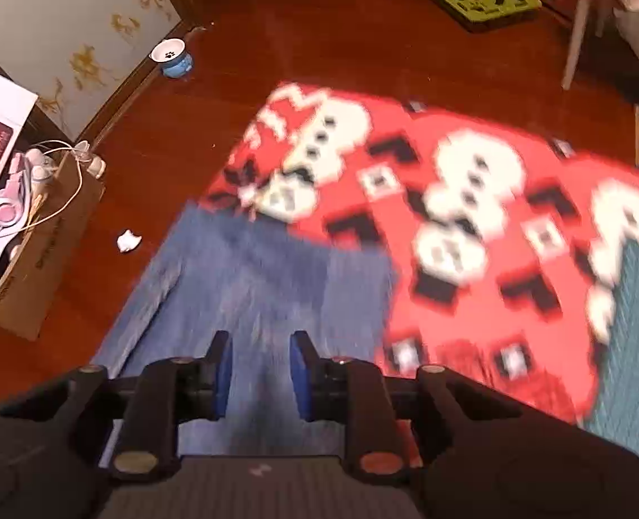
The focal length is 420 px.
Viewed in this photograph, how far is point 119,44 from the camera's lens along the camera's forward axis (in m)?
1.13

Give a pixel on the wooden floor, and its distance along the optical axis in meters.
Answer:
(331, 27), 1.164 meters

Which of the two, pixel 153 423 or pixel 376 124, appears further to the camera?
pixel 376 124

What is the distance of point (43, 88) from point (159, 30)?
0.48 metres

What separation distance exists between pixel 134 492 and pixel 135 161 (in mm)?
1199

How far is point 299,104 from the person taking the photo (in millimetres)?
357

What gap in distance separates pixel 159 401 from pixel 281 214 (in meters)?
0.25

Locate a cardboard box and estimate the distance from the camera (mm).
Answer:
(44, 263), 905 mm

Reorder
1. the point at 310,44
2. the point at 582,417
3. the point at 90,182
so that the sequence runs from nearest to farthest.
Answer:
the point at 582,417 < the point at 90,182 < the point at 310,44

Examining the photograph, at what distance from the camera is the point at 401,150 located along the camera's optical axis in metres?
0.31

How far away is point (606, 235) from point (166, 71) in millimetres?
1365

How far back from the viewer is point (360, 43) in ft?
3.61

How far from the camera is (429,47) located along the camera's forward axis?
40.67 inches

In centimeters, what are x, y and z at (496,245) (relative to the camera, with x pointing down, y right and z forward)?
(-0.8, 12.0, 26.5)

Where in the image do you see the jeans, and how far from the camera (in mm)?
(263,286), 241 mm

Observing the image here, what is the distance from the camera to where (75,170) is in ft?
3.15

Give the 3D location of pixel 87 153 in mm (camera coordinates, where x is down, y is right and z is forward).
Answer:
(-317, -689, 1091)

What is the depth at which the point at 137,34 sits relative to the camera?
3.837 ft

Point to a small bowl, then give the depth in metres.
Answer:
(173, 58), 1.195 metres

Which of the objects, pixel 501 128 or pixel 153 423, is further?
pixel 501 128

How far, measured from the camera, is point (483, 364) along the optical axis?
235 mm
